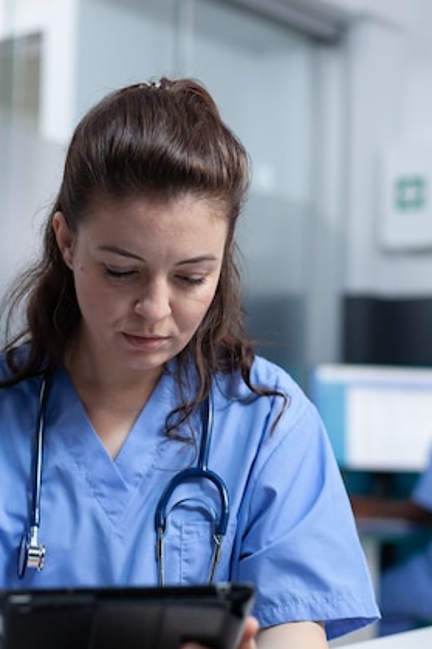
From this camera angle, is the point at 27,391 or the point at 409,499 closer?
the point at 27,391

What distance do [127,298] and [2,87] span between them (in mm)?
1733

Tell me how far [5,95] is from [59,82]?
19cm

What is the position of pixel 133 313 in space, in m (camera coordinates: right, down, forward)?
(-0.09, -0.01, 1.33)

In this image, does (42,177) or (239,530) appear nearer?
(239,530)

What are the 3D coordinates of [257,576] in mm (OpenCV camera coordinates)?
(44, 268, 1332)

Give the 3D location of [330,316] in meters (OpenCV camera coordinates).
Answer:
(0.37, -0.02, 4.08)

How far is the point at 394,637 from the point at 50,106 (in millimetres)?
1819

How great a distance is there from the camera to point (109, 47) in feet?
10.7

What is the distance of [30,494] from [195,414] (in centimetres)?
22

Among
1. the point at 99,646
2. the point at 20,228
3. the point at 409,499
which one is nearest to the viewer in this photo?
the point at 99,646

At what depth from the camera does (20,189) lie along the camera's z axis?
2.97 metres

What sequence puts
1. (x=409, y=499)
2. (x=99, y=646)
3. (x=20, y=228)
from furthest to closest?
1. (x=409, y=499)
2. (x=20, y=228)
3. (x=99, y=646)

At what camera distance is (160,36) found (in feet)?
11.3

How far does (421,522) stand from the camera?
338 centimetres

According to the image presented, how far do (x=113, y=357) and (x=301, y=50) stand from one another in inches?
110

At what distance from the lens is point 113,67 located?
3.27 meters

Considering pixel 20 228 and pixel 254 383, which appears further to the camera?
pixel 20 228

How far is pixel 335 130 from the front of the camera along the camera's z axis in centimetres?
415

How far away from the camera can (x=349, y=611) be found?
4.38 feet

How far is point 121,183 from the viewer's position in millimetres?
1325

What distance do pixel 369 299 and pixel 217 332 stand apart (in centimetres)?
261

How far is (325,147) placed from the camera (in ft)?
13.6
